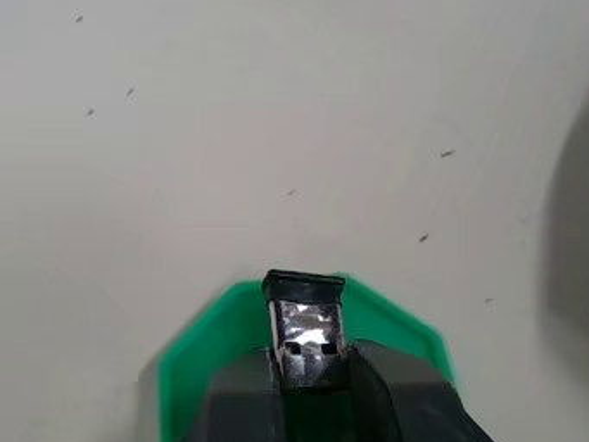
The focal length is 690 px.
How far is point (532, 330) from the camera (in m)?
0.12
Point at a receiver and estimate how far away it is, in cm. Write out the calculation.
Position in the image: (303, 328)
Opposite edges: (271, 330), (342, 328)
Span in pixels = √((342 − 271)² + (330 − 328)²) = 71 px
True span ≈ 1.1 cm
Distance = focal length × true span ÷ span in pixels = 690 × 1.1 ÷ 71 = 10.7 cm
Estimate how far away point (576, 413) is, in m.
0.11
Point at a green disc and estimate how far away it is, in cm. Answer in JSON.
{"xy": [187, 382], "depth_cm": 10.8}
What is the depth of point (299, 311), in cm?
10.2
